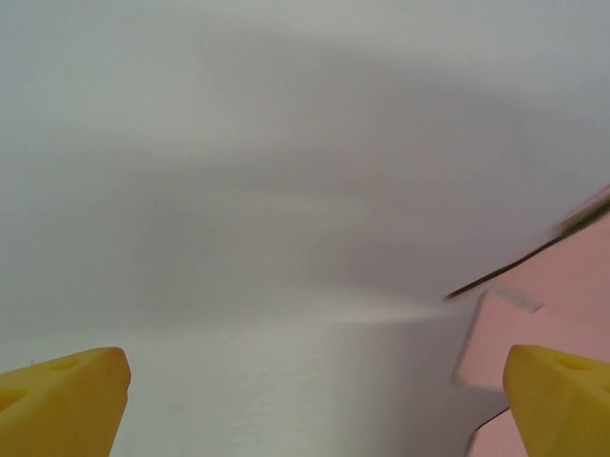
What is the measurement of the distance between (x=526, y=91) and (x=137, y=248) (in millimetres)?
318

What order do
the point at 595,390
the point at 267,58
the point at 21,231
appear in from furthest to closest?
the point at 267,58, the point at 21,231, the point at 595,390

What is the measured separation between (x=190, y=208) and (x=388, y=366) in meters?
0.138

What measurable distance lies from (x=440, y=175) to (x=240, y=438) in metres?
0.200

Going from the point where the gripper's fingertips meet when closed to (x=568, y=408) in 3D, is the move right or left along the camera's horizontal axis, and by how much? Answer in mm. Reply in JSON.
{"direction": "right", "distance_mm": 49}

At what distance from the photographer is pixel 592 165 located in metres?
0.300

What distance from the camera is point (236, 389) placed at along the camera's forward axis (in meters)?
0.181

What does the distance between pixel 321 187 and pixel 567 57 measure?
28.3cm

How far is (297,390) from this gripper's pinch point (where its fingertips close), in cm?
10.7

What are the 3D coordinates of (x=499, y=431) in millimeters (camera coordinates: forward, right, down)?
(210, 112, 115)

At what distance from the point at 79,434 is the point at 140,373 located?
0.339 ft

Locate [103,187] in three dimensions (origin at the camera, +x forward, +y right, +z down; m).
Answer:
(0.193, -0.103, -0.021)

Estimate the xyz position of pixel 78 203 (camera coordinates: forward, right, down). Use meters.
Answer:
(0.187, -0.113, -0.013)

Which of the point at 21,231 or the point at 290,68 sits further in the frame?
the point at 290,68

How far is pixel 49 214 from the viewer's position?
0.182m

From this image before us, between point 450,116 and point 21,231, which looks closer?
point 21,231

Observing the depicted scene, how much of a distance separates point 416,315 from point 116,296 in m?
0.162

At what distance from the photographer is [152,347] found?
0.177 m

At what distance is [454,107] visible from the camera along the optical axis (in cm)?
27.7

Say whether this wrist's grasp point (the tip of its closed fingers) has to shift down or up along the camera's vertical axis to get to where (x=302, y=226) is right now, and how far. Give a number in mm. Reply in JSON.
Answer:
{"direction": "up", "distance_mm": 36}

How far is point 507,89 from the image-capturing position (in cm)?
29.9

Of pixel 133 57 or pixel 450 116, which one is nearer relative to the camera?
pixel 133 57

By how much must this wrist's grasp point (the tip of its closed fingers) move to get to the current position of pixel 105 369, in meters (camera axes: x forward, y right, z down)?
(-0.008, -0.047, -0.002)

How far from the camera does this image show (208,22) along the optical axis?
24.1 cm

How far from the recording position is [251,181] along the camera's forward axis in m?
0.216

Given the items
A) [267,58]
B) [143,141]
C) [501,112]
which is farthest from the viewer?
[501,112]

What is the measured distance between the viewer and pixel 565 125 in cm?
30.6
